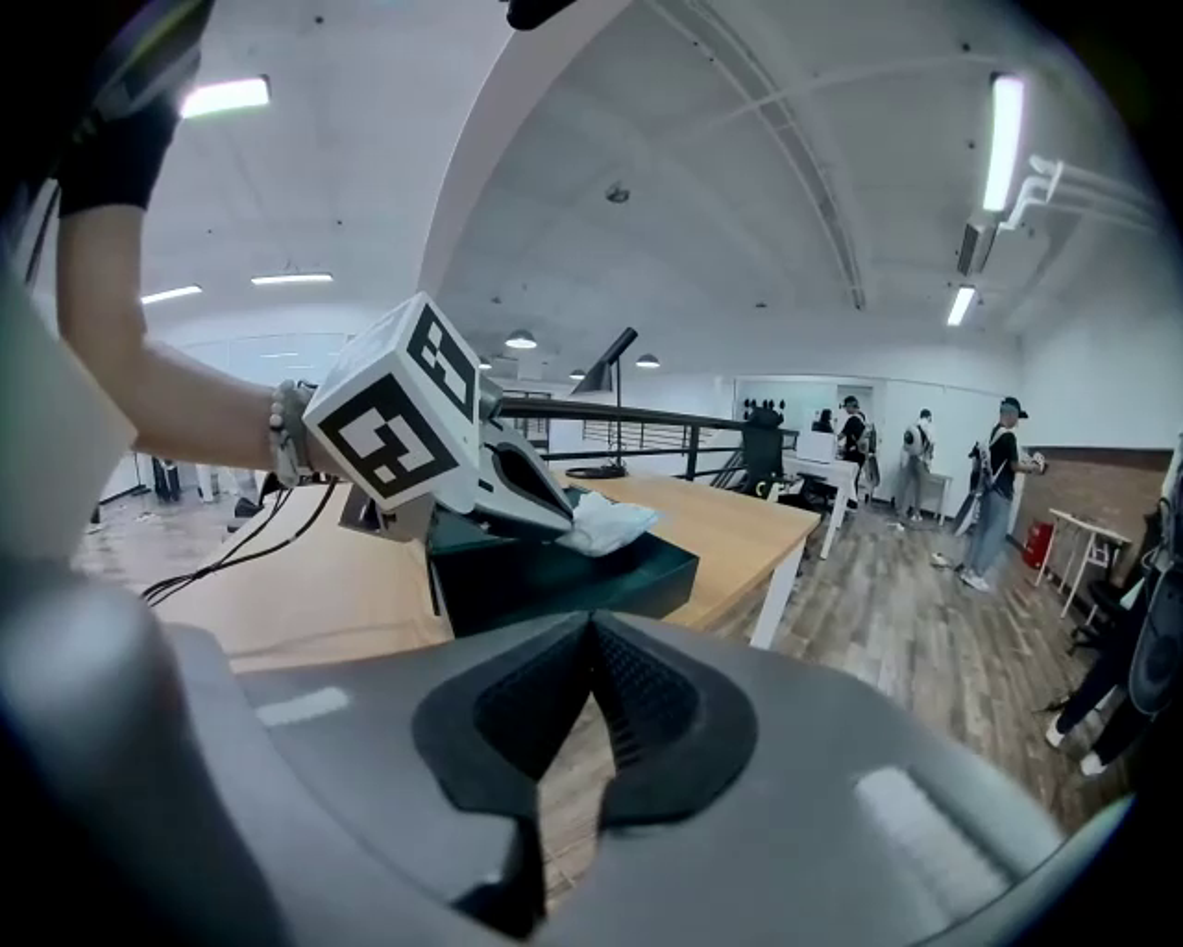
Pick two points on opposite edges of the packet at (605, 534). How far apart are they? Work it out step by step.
Physical size ≈ 5.0 cm
Edges: (599, 555), (615, 502)
Size in the image = √((615 − 599)² + (555 − 502)²) = 55 px
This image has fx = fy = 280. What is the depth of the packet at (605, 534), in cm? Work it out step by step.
Distance from the camera = focal length × physical size ÷ size in the image = 280 × 5.0 ÷ 55 = 25.5 cm
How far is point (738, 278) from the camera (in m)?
3.744
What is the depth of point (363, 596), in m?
0.260
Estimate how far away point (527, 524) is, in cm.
20.4
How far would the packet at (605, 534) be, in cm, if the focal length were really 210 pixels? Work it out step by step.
Distance from the camera = focal length × physical size ÷ size in the image = 210 × 5.0 ÷ 55 = 19.1 cm
